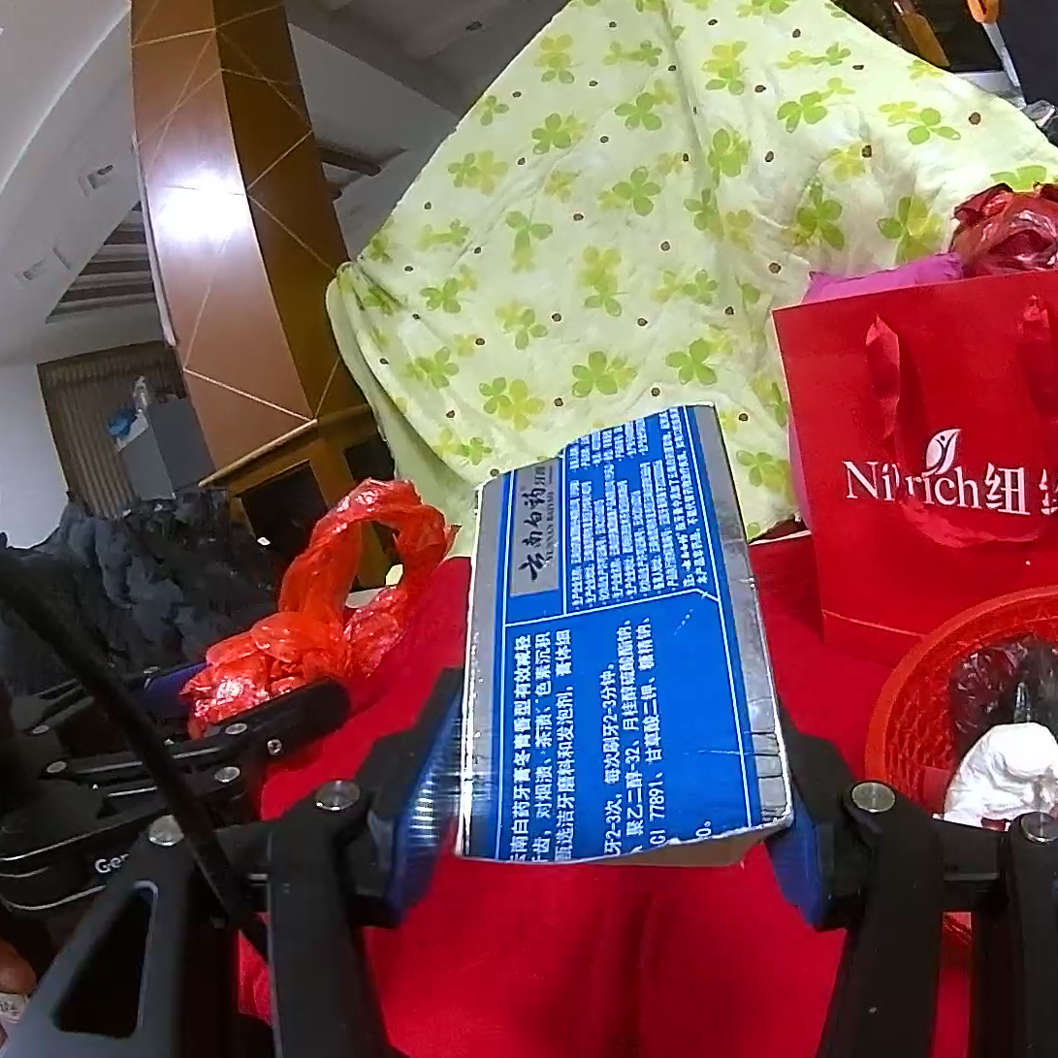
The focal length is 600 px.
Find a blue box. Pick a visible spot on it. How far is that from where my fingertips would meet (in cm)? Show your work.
Where the fingertips would meet: pixel (600, 686), depth ≈ 12.9 cm
Blue box: pixel (626, 663), depth ≈ 9.7 cm
Ahead = object depth - fingertip depth = 9.7 - 12.9 = -3.2 cm
Right of the fingertips ≈ 0.4 cm
Down from the fingertips ≈ -1.3 cm
Straight-line distance = sqrt(ahead^2 + right^2 + down^2) = sqrt((-3.2)^2 + 0.4^2 + (-1.3)^2) = 3.5 cm
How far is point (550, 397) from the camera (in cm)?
121.6
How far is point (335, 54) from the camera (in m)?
2.070
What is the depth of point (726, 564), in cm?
10.3
